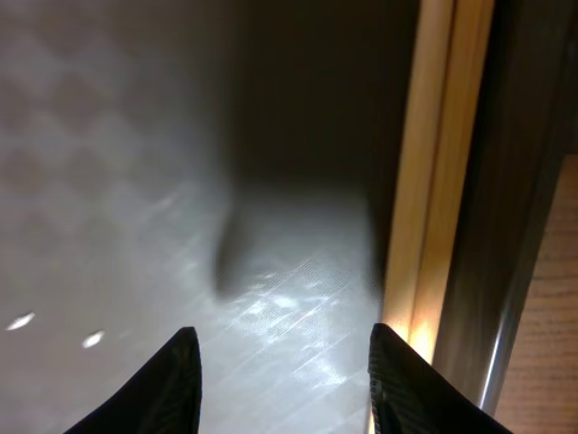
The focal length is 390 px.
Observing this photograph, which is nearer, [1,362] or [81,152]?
[81,152]

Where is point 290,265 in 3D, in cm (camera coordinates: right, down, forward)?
(0.0, 1.3, 10.4)

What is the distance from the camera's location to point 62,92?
91 mm

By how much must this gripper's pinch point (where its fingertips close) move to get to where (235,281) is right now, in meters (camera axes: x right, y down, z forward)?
(-0.014, -0.017, 0.012)

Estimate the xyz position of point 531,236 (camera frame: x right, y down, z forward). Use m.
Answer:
(0.059, 0.005, 0.094)

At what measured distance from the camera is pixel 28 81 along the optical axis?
0.090 meters

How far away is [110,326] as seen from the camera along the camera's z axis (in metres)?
0.115

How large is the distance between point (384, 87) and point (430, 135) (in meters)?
0.016

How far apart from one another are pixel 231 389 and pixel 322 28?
4.11 inches

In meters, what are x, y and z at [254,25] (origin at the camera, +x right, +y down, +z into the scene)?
(-0.007, -0.041, 0.083)

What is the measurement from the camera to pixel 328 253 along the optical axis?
101 mm

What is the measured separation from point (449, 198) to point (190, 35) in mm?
71

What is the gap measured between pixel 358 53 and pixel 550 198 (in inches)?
2.23

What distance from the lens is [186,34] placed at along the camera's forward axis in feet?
0.276

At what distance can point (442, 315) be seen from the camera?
10.9 centimetres

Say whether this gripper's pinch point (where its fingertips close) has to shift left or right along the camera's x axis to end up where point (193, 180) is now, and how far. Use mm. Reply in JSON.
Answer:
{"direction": "left", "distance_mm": 23}

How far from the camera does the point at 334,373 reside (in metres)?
0.116

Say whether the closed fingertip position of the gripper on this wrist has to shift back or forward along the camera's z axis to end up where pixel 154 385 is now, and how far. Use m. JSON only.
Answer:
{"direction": "back", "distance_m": 0.022}

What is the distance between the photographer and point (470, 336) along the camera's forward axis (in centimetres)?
10.6

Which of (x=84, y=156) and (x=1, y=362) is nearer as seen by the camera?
(x=84, y=156)

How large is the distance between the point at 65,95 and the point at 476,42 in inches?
3.70

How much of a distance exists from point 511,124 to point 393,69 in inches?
1.21

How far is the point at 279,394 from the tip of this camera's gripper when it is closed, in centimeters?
3.3

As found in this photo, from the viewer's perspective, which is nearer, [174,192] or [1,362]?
[174,192]

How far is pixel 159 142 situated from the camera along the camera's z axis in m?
0.094
